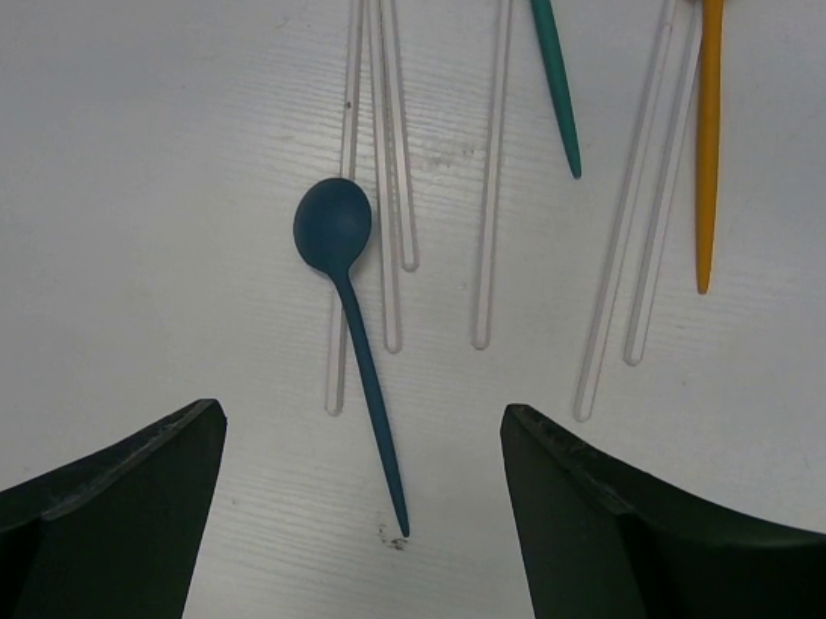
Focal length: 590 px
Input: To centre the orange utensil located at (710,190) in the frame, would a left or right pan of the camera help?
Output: right
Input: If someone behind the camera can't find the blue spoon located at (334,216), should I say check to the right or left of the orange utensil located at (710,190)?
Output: left
